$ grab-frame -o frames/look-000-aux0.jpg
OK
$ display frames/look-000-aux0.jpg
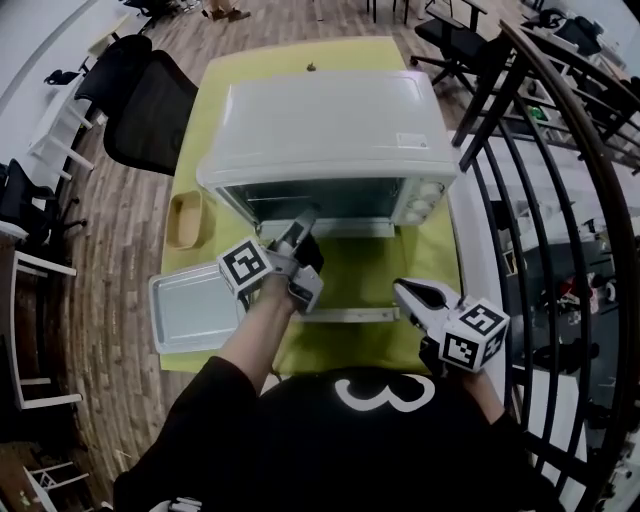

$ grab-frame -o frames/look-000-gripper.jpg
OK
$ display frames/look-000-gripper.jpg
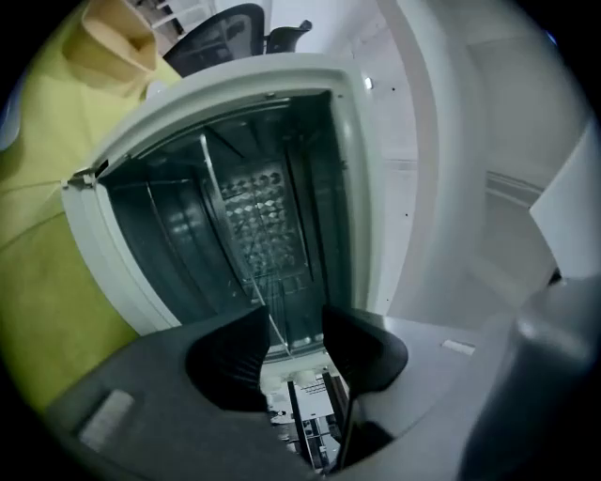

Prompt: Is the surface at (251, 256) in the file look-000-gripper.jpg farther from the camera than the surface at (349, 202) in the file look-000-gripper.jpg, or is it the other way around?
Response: the surface at (251, 256) in the file look-000-gripper.jpg

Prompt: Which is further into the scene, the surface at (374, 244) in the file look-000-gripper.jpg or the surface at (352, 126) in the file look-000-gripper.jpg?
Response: the surface at (374, 244) in the file look-000-gripper.jpg

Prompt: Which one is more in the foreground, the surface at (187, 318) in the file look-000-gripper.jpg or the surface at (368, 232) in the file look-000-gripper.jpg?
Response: the surface at (368, 232) in the file look-000-gripper.jpg

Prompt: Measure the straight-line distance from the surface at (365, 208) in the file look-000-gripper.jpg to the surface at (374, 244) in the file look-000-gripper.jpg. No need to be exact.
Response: ~0.04 meters

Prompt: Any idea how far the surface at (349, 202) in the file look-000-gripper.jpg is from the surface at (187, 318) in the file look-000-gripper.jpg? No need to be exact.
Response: ~0.23 meters

